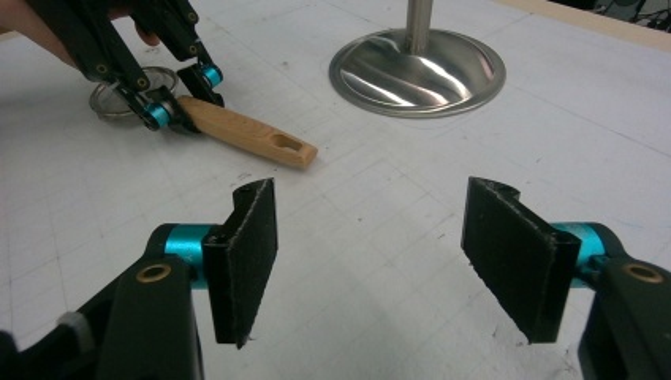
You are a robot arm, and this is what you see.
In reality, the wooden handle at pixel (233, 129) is 2.0 cm wide.
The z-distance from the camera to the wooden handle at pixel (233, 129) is 23.2 cm.
